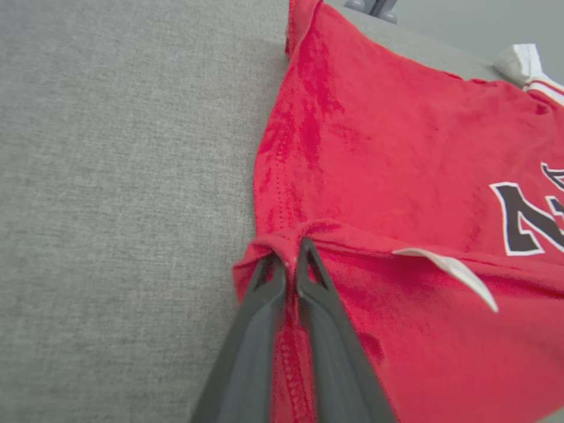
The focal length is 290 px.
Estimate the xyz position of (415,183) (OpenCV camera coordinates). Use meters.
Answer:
(0.072, -0.015, 0.154)

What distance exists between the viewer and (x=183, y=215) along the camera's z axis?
0.118 m

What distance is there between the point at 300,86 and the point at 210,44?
0.060m

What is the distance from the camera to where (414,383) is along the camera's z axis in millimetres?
110

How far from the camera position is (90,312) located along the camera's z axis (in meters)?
0.096

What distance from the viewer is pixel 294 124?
147 millimetres

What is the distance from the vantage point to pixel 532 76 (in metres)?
0.238

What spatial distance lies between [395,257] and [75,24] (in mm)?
198

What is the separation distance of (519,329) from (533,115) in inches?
7.08

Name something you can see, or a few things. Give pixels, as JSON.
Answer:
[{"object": "hem", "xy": [274, 243]}]

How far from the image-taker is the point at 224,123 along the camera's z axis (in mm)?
142

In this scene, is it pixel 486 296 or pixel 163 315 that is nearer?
pixel 163 315

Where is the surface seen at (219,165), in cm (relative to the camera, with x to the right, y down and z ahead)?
(-2.8, -2.0, 13.1)

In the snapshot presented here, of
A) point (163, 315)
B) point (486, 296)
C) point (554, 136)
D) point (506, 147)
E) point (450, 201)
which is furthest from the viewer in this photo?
point (554, 136)

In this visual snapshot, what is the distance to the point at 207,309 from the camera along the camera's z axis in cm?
10.5

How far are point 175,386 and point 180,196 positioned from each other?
0.221 ft

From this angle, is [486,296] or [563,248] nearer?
[486,296]

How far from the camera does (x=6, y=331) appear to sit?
89 millimetres
